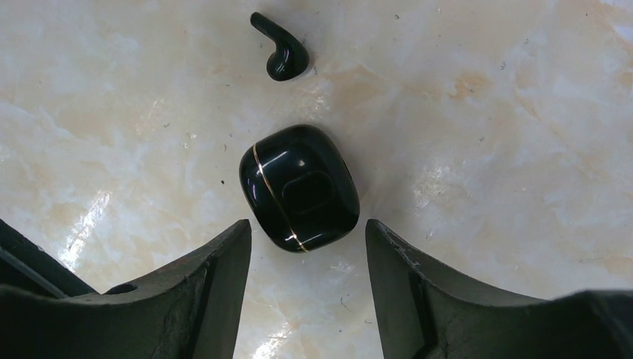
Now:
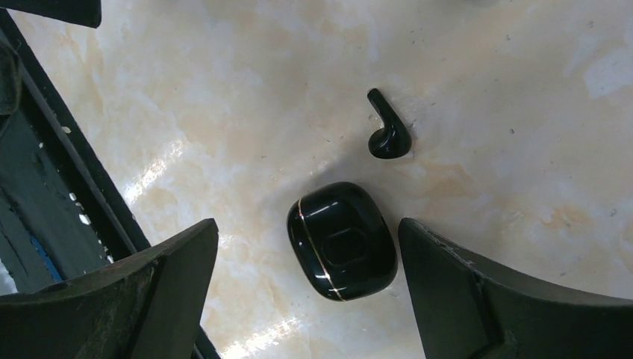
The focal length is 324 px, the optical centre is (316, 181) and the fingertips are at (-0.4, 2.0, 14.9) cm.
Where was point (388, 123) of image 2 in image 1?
[280, 43]
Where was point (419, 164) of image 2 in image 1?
[324, 78]
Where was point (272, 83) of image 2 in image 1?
[148, 42]
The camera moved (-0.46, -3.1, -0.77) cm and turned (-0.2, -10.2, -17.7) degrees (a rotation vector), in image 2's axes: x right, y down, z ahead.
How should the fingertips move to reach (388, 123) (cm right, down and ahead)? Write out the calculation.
Match in image 1: (280, 43)
Lens distortion: small
Without the rotation = (280, 43) rotated by (0.2, 10.2, 17.7) degrees = (381, 45)
Parallax in y = 45 - 123 = -78 px
Pixels from centre = 45 - 181 = -136 px
Depth = (focal length * move down - pixels from centre * move ahead) / parallax = (324 * (-3.1) - (-136) * (-0.77)) / (-78) = (-1004.4 - 104.72) / (-78) = -1109.12 / (-78) = 14.2 cm
Right of the camera = (x - centre x) * depth / focal length = (388 - 316) * 14.2 / 324 = 3.2 cm
Down from the camera = (y - centre y) * depth / focal length = (123 - 181) * 14.2 / 324 = -2.5 cm
From the fingertips = (right, down, depth) - fingertips = (3.2, -2.5, 14.2) - (-0.4, 2.0, 14.9) = (3.6, -4.5, -0.7) cm
Between the fingers? no
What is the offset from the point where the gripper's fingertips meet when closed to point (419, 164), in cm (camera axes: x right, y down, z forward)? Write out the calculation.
Match in image 1: (324, 78)
Lens distortion: small
Without the rotation = (324, 78) rotated by (0.2, 10.2, 17.7) degrees = (414, 90)
Parallax in y = 90 - 164 = -74 px
Pixels from centre = 90 - 181 = -91 px
Depth = (focal length * move down - pixels from centre * move ahead) / parallax = (324 * (-3.1) - (-91) * (-0.77)) / (-74) = (-1004.4 - 70.07) / (-74) = -1074.47 / (-74) = 14.5 cm
Right of the camera = (x - centre x) * depth / focal length = (419 - 316) * 14.5 / 324 = 4.6 cm
Down from the camera = (y - centre y) * depth / focal length = (164 - 181) * 14.5 / 324 = -0.8 cm
From the fingertips = (right, down, depth) - fingertips = (4.6, -0.8, 14.5) - (-0.4, 2.0, 14.9) = (5.0, -2.8, -0.4) cm
Between the fingers? no
